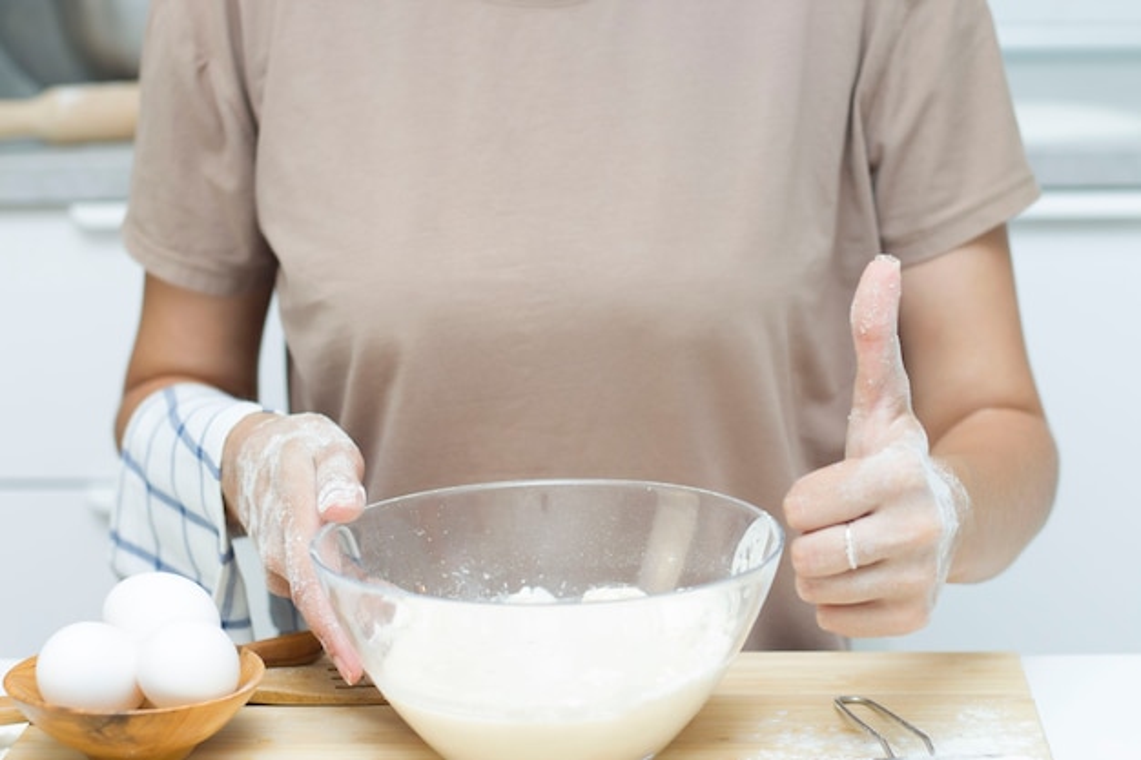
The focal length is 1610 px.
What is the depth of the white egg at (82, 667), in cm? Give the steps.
Edge pixels: (34, 667), (136, 667)
Actual size ~ 4.6 cm
Apparent size = 136 - 34 = 102 px
Distance from the camera = focal length * actual size / apparent size = 1610 * 4.6 / 102 = 72.6 cm
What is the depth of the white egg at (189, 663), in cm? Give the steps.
Edge pixels: (137, 665), (240, 665)
Actual size ~ 4.7 cm
Apparent size = 240 - 137 = 103 px
Distance from the camera = focal length * actual size / apparent size = 1610 * 4.7 / 103 = 73.5 cm
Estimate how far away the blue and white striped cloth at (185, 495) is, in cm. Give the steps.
Edge pixels: (243, 400), (233, 639)
Actual size ~ 15.2 cm
Apparent size = sqrt((243 - 233)**2 + (639 - 400)**2) = 239 px
Distance from the camera = focal length * actual size / apparent size = 1610 * 15.2 / 239 = 102.4 cm
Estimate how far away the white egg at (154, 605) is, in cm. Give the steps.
Edge pixels: (102, 618), (213, 599)
Actual size ~ 5.5 cm
Apparent size = sqrt((213 - 102)**2 + (618 - 599)**2) = 113 px
Distance from the camera = focal length * actual size / apparent size = 1610 * 5.5 / 113 = 78.4 cm
